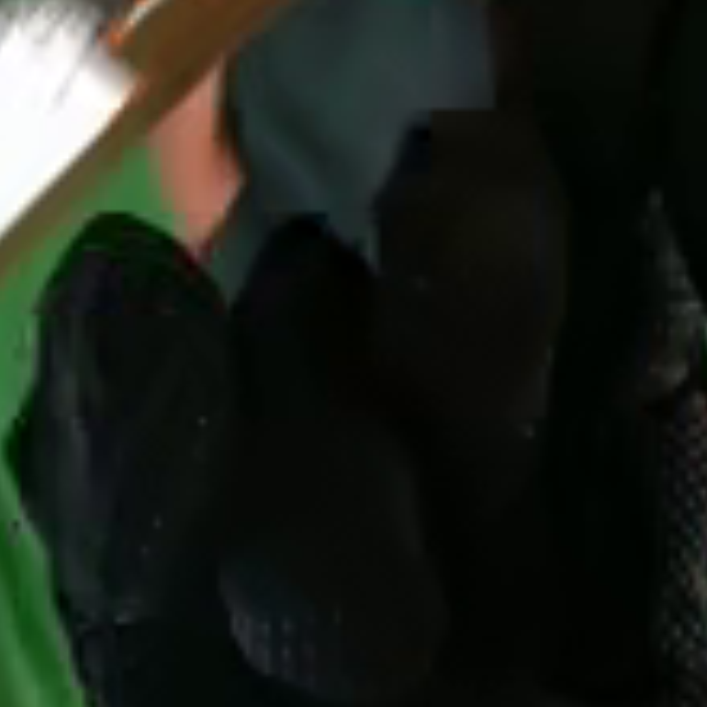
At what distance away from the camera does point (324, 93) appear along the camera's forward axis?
2.550 ft

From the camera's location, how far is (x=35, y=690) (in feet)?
4.647

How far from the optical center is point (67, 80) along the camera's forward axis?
321 mm

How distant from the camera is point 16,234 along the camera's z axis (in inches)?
16.04

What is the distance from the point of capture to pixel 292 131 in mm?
793

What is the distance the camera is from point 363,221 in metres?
0.801

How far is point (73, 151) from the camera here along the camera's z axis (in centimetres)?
38.2

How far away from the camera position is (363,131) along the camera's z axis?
2.557ft

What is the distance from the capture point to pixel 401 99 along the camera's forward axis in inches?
30.30
